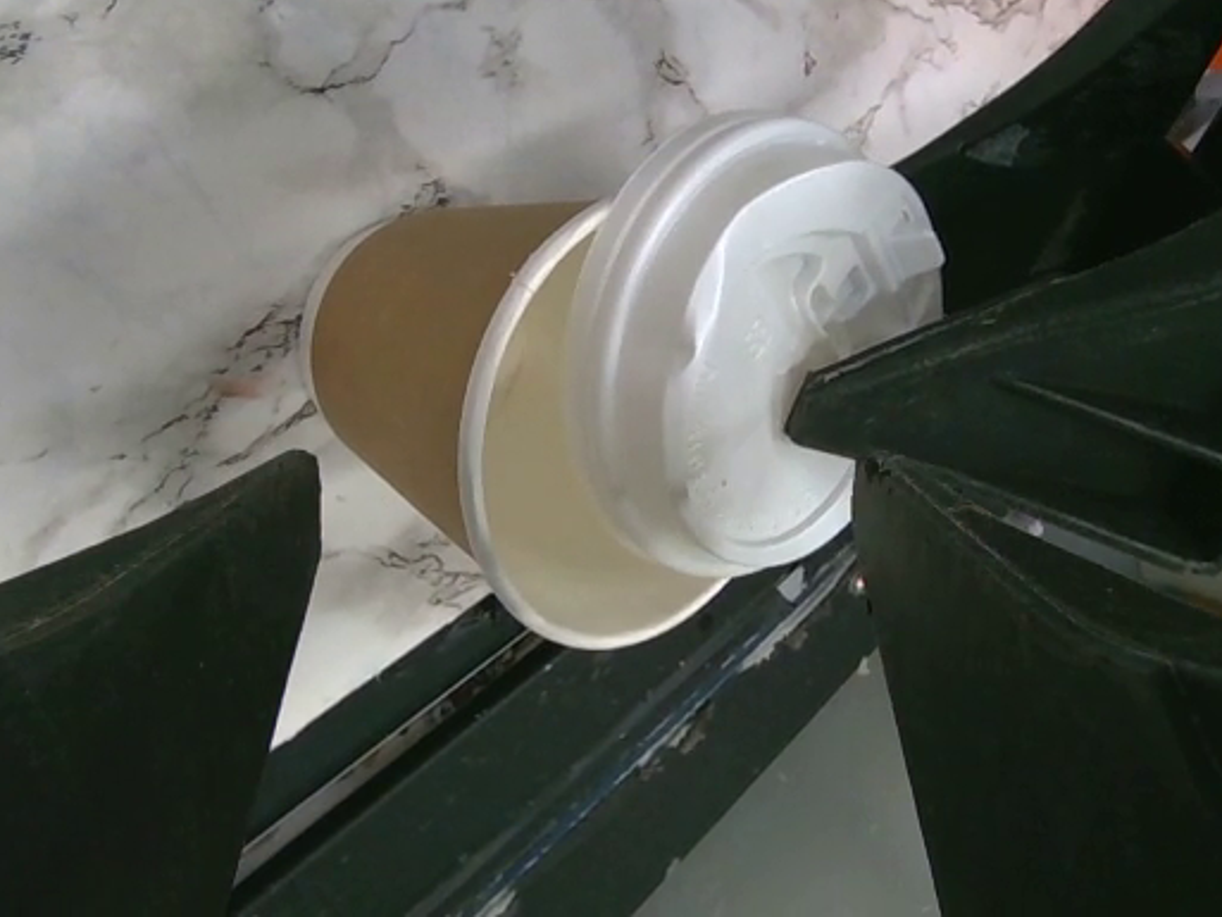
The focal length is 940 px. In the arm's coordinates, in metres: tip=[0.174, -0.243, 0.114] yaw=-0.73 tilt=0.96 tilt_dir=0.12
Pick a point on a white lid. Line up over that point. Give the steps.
White lid: at (758, 256)
Where the gripper would land: (540, 457)
Offset right in the picture ≈ 0.028 m
Offset up in the picture ≈ 0.033 m
Picture right, in the arm's axes = (cos(yaw), sin(yaw)) = (cos(-0.73), sin(-0.73)) = (0.745, -0.667)
Picture up, in the arm's axes = (-sin(yaw), cos(yaw)) = (0.667, 0.745)
Move = offset right × picture right + offset up × picture up = 0.028 × (0.745, -0.667) + 0.033 × (0.667, 0.745) = (0.043, 0.006) m
New position = tip + move = (0.174, -0.243) + (0.043, 0.006) = (0.217, -0.237) m
Distance to move = √(0.043² + 0.006²) = 0.043 m
Lined up already (within 0.02 m)? 0.043 ≥ 0.02, so no
